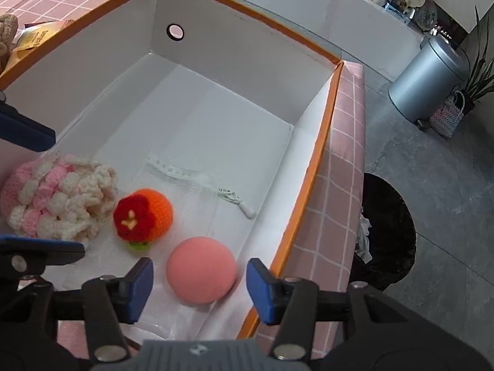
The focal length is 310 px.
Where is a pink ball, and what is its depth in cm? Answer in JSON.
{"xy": [202, 268], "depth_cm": 22.8}
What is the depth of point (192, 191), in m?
0.286
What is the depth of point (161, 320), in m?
0.233
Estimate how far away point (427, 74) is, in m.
0.955
